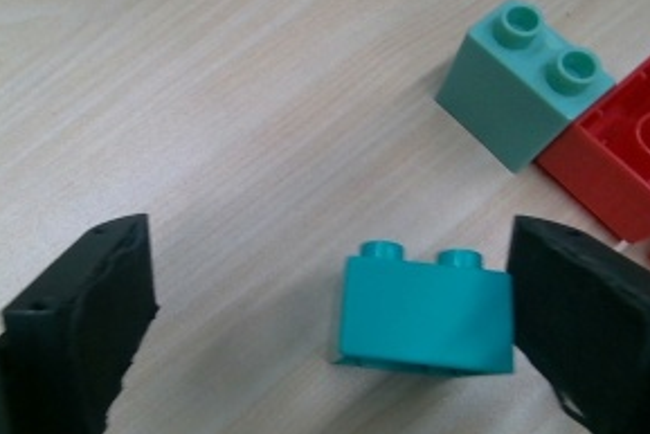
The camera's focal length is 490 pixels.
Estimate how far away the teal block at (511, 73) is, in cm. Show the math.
Actual span ≈ 3.2 cm
Endpoints: (468, 30), (565, 127)
Span in pixels = √((565 - 468)² + (127 - 30)²) = 137 px
Distance from the camera = focal length × actual span / span in pixels = 490 × 3.2 / 137 = 11.4 cm
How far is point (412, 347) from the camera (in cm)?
9.2
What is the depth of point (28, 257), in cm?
12.9
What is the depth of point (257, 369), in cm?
11.8
